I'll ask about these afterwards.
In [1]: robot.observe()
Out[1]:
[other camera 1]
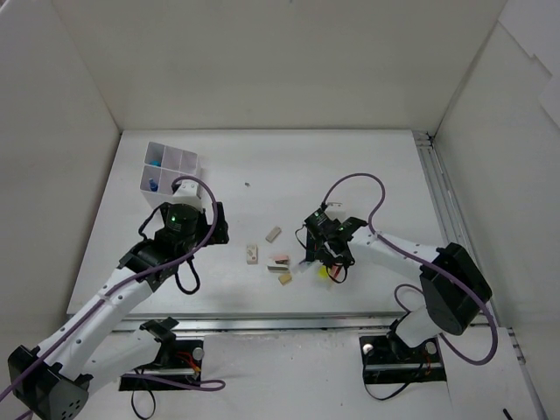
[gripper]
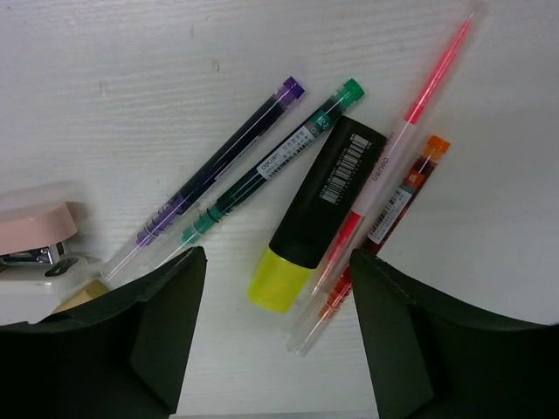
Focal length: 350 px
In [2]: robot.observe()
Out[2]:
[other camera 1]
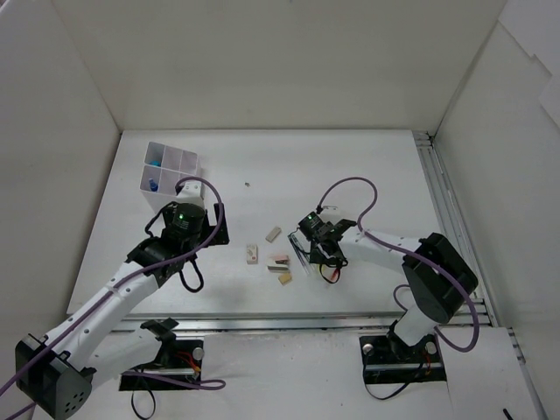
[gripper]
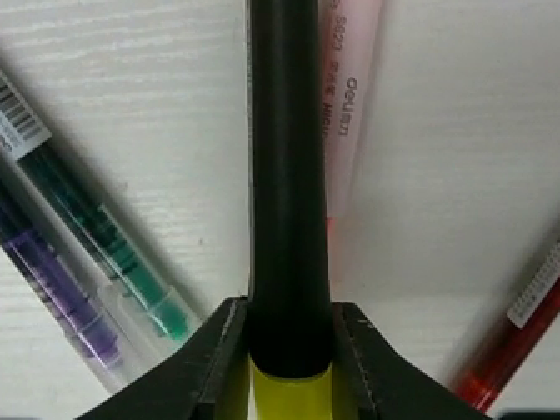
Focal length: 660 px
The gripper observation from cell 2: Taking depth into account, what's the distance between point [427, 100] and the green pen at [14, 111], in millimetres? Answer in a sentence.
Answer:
A straight line from point [427, 100] to the green pen at [14, 111] would be 87 mm long.
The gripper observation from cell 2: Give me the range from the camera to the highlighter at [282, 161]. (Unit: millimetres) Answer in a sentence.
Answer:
The highlighter at [282, 161] sits 122 mm from the camera.
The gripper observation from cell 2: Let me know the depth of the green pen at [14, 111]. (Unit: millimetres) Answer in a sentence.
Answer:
The scene depth at the green pen at [14, 111] is 139 mm.
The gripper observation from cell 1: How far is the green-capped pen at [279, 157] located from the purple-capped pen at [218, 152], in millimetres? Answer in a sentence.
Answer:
The actual distance between the green-capped pen at [279, 157] and the purple-capped pen at [218, 152] is close to 29 mm.
